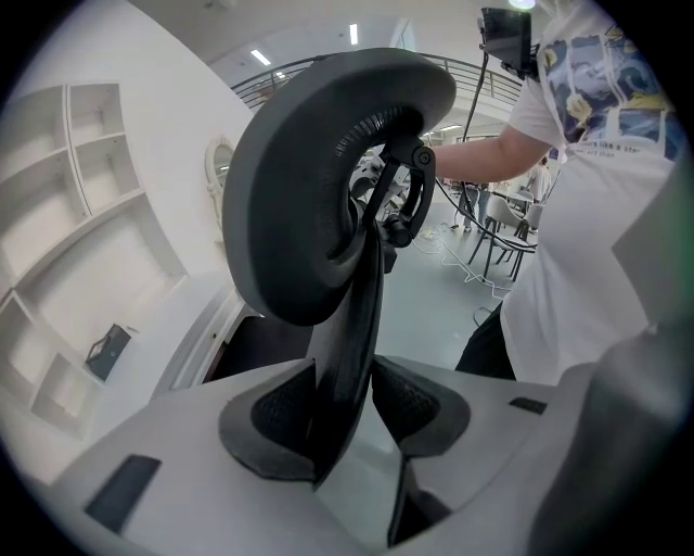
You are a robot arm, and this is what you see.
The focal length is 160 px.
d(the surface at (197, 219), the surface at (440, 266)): 226 cm
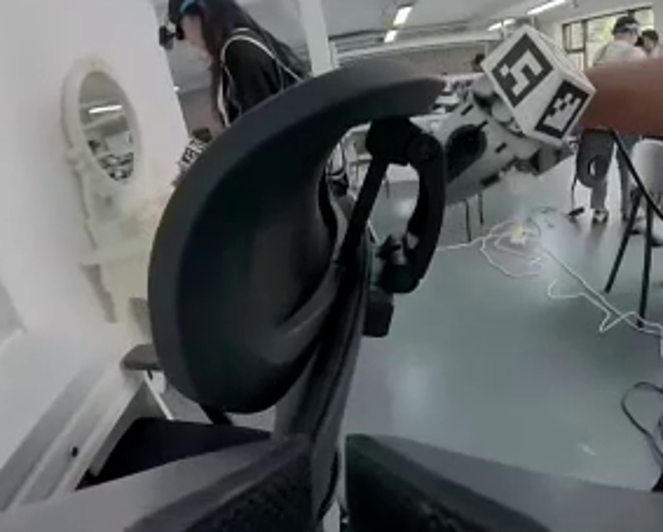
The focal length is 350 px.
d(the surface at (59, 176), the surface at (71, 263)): 36 cm
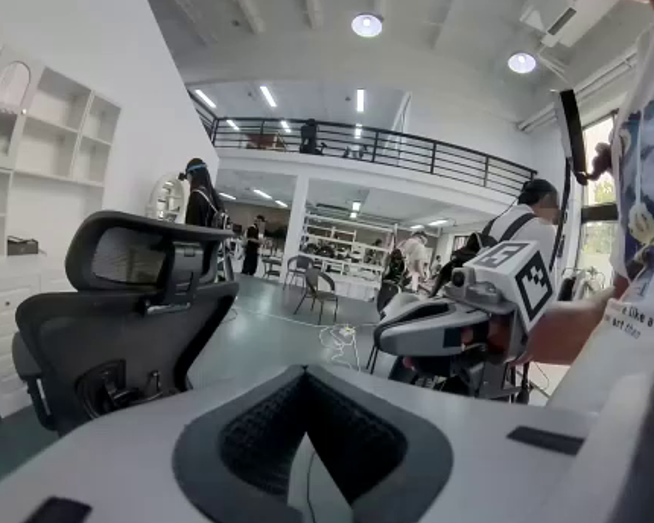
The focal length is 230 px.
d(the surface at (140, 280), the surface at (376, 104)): 744 cm
